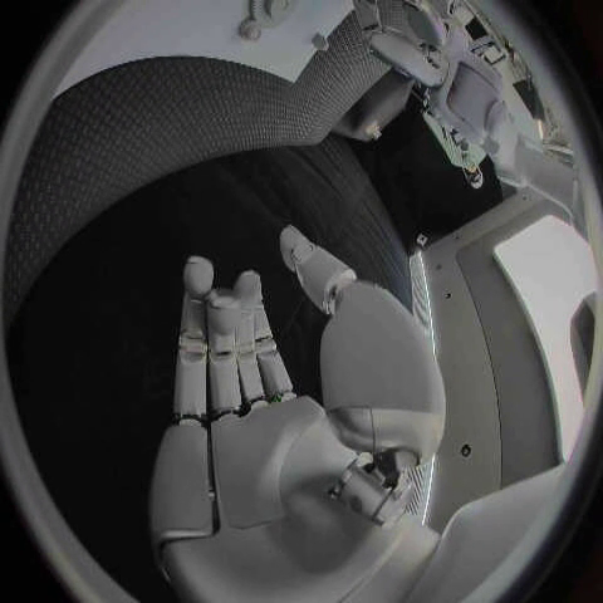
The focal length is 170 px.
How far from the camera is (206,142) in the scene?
20.6 cm

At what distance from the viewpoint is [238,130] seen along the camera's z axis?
23.8 cm

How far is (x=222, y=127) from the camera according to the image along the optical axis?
0.206 m

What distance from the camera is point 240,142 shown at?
274 millimetres

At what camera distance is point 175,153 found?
0.562 feet

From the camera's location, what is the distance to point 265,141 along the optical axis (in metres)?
0.341

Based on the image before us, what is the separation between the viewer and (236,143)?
0.269 meters

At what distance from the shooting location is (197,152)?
208mm
